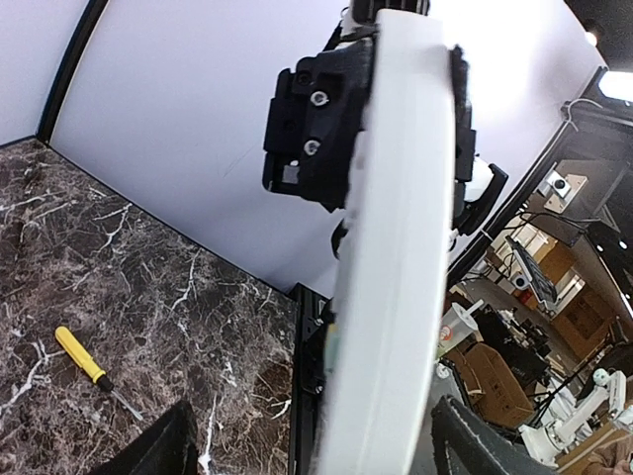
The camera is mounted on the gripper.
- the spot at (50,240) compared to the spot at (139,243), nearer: The spot at (50,240)
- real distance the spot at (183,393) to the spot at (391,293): 41 cm
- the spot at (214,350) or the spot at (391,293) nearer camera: The spot at (391,293)
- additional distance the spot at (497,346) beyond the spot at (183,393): 253 cm
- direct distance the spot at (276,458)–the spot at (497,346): 328 cm
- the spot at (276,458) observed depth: 38 cm
